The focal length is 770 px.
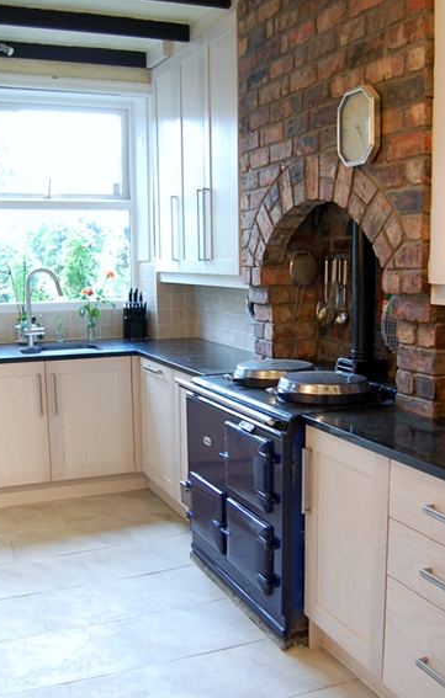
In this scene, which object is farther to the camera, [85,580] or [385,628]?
[85,580]

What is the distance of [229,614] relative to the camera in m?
2.86

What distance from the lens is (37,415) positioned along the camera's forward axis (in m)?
4.19

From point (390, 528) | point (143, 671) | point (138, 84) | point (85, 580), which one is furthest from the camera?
point (138, 84)

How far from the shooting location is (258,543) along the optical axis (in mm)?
2630

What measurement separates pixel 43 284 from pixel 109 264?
44 centimetres

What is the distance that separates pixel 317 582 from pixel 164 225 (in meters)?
2.61

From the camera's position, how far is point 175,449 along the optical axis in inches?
151

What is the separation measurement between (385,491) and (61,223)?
334 centimetres

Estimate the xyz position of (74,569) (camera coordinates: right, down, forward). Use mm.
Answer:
(-644, 961, 3339)

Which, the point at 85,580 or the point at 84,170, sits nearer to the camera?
the point at 85,580

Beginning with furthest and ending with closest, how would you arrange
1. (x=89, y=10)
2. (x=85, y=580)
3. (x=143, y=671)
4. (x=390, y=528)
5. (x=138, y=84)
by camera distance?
(x=138, y=84) > (x=89, y=10) > (x=85, y=580) > (x=143, y=671) > (x=390, y=528)

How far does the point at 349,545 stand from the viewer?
228 cm

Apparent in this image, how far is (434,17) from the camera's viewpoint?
2186 millimetres

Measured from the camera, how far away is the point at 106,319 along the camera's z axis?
16.4ft

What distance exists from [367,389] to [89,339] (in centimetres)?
264

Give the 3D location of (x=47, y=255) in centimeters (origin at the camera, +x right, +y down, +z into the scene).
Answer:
(-108, -58, 482)

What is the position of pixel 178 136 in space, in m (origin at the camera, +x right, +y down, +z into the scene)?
(-0.24, -1.15, 4.20)

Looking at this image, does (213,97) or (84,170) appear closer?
(213,97)

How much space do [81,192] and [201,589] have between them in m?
2.78

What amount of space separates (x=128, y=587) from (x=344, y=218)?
1759mm

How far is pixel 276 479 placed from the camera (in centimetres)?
250

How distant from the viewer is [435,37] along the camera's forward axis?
2180mm
